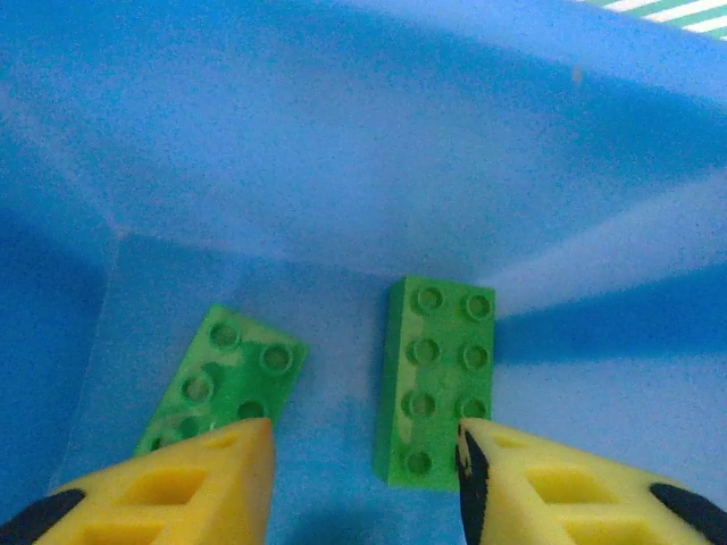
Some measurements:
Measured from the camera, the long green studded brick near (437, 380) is 13.5 centimeters away.
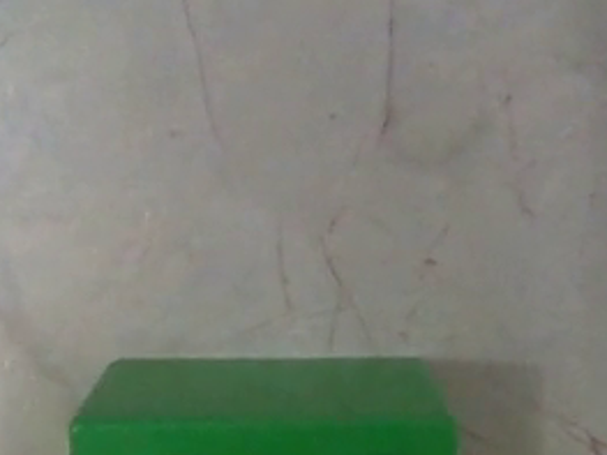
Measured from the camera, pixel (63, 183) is 8.8 centimeters away.
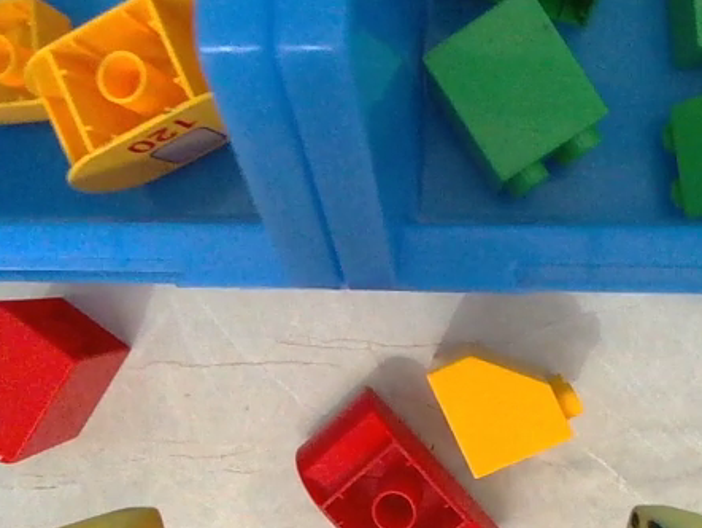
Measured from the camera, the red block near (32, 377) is 18.6 centimeters away.
